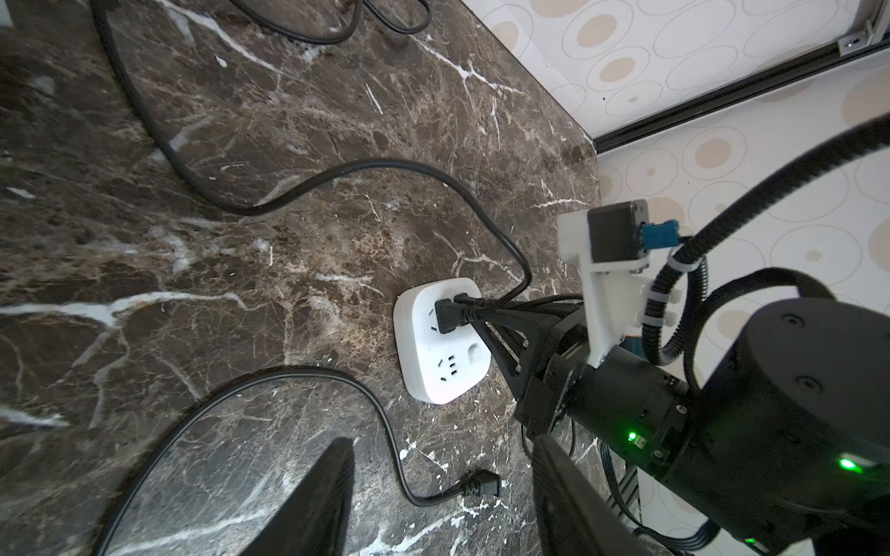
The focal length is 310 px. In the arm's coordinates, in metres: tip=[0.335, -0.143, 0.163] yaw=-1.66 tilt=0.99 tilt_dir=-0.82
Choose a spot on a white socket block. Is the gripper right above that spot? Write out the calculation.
White socket block: pixel (446, 362)
Spot straight below the gripper: (271, 397)
Offset right in the image ≈ 0.132 m
Offset up in the image ≈ 0.018 m
Image right, in the arm's axes = (cos(yaw), sin(yaw)) = (cos(-1.66), sin(-1.66)) = (-0.089, -0.996)
Image up, in the arm's axes = (-sin(yaw), cos(yaw)) = (0.996, -0.089)
Move = offset right × image right + offset up × image up = 0.132 × (-0.089, -0.996) + 0.018 × (0.996, -0.089) = (0.006, -0.133) m
Target = tip + move = (0.335, -0.143) + (0.006, -0.133) = (0.341, -0.276) m
Distance to move = √(0.006² + (-0.133)²) = 0.133 m
Lined up (within 0.02 m)? 0.133 ≥ 0.02, so no
